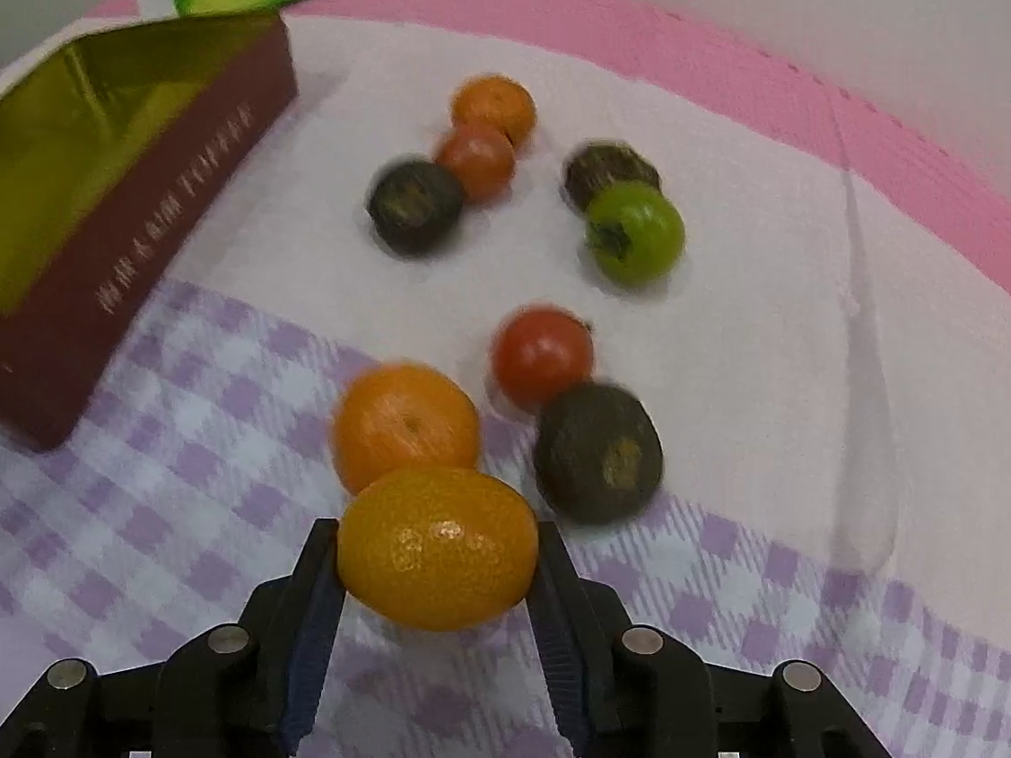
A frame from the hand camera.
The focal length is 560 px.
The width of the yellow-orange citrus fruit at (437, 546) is 3.8 centimetres.
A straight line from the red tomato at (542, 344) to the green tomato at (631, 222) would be 6.2 centimetres long.
